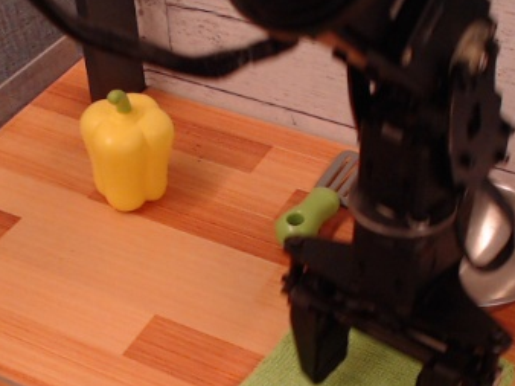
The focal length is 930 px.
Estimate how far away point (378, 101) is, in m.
0.335
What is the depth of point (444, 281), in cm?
37.4
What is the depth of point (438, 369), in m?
0.360
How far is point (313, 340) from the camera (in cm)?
40.0
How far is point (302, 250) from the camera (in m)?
0.387
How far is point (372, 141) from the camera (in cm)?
32.2
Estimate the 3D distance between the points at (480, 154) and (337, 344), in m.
0.130
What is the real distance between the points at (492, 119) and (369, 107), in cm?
4.4
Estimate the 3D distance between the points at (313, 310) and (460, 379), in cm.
6.7
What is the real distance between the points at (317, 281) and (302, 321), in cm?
1.9
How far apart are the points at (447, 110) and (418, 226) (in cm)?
4.9
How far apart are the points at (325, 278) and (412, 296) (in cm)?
4.9
